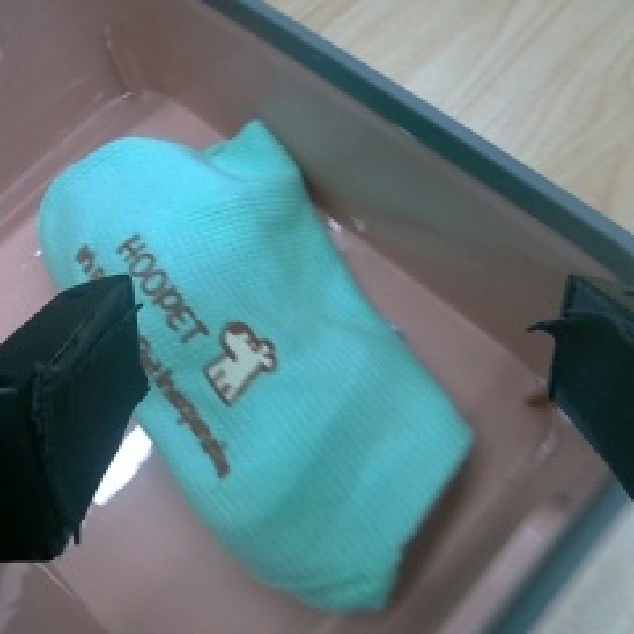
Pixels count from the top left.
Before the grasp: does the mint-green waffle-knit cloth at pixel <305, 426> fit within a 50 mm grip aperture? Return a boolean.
false
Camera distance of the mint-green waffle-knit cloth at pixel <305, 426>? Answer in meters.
0.182 m
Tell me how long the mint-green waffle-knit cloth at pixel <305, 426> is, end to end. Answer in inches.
7.2 in
